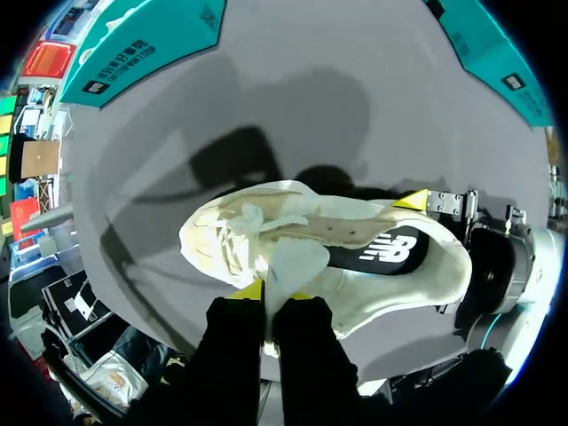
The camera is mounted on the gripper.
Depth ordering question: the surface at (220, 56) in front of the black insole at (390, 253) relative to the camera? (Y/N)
N

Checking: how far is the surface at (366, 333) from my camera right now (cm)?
The distance from the camera to the surface at (366, 333) is 22.4 centimetres.

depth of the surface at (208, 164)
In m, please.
The surface at (208, 164) is at a depth of 0.222 metres.

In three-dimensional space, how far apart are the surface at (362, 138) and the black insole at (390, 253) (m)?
The segment joining the surface at (362, 138) and the black insole at (390, 253) has a length of 0.125 metres.

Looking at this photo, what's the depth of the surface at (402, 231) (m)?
The surface at (402, 231) has a depth from the camera of 0.152 metres.

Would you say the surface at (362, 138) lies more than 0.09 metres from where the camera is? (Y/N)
Y

